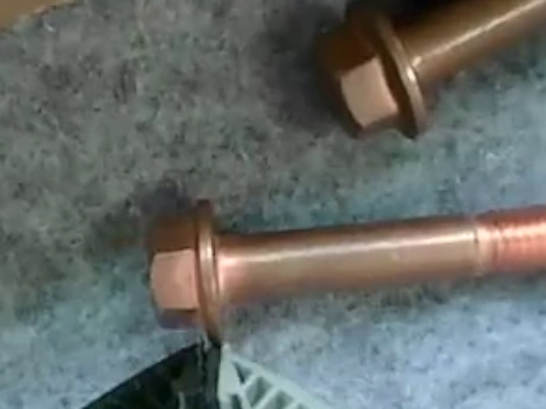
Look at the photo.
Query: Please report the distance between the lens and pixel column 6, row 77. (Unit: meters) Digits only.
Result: 0.12
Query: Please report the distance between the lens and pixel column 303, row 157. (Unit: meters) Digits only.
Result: 0.12
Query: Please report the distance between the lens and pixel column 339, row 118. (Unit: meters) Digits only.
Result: 0.12
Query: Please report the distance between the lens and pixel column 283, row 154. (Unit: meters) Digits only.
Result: 0.12
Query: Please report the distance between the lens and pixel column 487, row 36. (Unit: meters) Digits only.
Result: 0.11
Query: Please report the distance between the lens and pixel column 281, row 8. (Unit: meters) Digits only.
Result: 0.12
